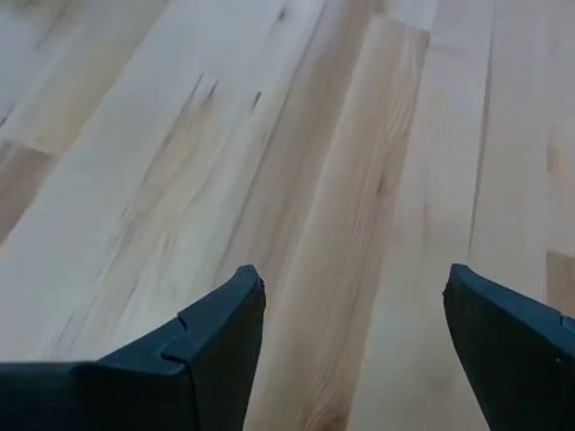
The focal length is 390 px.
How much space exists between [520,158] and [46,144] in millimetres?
269

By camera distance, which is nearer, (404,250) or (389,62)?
(404,250)

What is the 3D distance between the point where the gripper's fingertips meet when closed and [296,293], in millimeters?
80

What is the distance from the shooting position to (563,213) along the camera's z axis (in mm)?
211

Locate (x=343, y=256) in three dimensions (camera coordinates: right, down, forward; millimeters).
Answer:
(28, 21, 194)

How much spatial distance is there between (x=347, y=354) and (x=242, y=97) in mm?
156

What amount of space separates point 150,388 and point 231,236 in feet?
0.483

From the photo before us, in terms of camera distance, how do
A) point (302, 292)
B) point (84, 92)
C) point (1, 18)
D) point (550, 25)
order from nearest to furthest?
point (302, 292)
point (84, 92)
point (1, 18)
point (550, 25)

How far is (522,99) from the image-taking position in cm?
24.6

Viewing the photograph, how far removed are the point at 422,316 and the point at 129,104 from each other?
0.641ft

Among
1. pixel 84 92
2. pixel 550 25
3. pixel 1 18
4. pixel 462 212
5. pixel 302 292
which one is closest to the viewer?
pixel 302 292

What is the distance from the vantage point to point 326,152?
220 mm

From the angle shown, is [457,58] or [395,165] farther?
[457,58]

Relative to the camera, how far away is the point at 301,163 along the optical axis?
0.216 m

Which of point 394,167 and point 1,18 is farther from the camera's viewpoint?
point 1,18

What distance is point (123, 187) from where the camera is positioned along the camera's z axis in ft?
0.671

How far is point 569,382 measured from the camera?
5.6cm

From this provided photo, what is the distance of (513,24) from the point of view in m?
0.278

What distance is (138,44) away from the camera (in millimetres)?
247

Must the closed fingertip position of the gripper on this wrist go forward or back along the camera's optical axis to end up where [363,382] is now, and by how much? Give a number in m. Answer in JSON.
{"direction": "forward", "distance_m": 0.061}

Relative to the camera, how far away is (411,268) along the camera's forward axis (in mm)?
193

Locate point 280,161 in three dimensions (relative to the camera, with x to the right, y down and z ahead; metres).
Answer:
(-0.003, -0.030, 0.216)

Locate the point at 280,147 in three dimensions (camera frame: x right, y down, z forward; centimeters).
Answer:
(-0.3, -3.8, 22.0)

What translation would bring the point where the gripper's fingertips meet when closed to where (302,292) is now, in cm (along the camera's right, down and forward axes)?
(-1.1, 1.7, 7.7)

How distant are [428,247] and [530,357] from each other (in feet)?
0.450

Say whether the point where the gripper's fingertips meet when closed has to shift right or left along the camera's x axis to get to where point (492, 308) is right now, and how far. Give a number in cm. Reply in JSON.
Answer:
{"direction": "right", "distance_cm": 2.3}

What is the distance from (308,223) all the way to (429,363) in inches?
3.49
